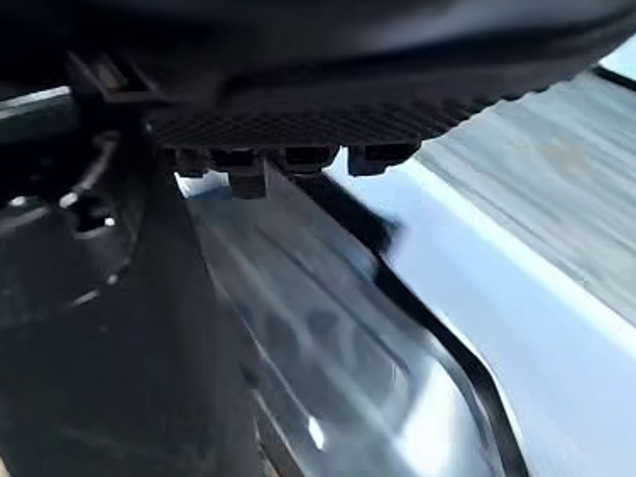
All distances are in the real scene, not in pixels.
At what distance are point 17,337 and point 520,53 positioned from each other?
0.228ft

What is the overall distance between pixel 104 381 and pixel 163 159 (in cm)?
3.3

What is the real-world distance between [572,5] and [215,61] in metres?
0.038

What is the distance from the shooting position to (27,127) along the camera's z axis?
5.9cm

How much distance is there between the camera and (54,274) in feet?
0.200

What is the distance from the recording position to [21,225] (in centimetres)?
5.7

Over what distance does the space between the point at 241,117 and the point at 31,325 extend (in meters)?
0.038

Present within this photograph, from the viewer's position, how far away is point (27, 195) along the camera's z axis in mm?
60

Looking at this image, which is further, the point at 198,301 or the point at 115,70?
the point at 198,301

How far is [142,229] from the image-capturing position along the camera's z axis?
67 millimetres

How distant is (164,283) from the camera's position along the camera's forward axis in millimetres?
71

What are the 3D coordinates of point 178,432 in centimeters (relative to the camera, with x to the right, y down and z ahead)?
(-2.2, 3.1, 7.7)

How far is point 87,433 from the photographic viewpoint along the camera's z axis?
0.072 m

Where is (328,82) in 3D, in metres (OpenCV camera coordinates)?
(0.001, -0.018, 0.060)

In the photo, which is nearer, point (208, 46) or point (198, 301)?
point (208, 46)

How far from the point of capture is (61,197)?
5.9cm

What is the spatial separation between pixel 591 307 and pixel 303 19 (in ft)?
0.743

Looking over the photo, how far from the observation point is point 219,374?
3.20 inches

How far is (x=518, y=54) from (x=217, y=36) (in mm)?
33

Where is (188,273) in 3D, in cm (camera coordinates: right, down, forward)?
(-2.0, 0.5, 7.6)
